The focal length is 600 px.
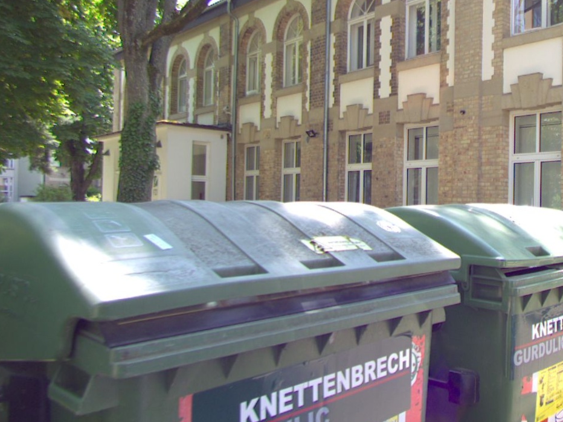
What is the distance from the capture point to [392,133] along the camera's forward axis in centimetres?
1344

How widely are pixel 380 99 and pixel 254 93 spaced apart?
5949 millimetres

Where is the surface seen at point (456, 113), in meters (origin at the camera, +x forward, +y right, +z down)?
(11.74, 3.55, -1.90)

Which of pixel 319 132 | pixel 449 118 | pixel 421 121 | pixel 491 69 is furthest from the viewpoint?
pixel 319 132

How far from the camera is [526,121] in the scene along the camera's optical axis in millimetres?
11265

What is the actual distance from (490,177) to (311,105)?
237 inches

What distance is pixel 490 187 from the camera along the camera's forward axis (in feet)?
36.7

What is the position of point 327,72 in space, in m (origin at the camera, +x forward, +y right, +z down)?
(15.34, 1.20, -3.41)

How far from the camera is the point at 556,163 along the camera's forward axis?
10806mm

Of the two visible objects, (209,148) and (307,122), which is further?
(209,148)

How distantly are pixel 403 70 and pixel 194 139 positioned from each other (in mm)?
8029

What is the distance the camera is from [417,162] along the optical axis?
1318cm

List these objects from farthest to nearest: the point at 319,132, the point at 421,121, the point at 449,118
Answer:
the point at 319,132
the point at 421,121
the point at 449,118

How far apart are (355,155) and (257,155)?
4268 mm

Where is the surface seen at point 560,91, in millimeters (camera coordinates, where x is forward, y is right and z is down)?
(9919, 4904, -2039)

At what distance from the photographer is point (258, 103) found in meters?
18.3

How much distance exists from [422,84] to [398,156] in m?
1.67

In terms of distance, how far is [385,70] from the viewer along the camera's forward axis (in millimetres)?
13683

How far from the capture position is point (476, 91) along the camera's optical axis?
37.3ft

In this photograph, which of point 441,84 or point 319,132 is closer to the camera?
point 441,84

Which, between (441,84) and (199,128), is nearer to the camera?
(441,84)

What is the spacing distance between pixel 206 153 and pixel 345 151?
18.7 feet

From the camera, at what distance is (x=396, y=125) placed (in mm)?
13391
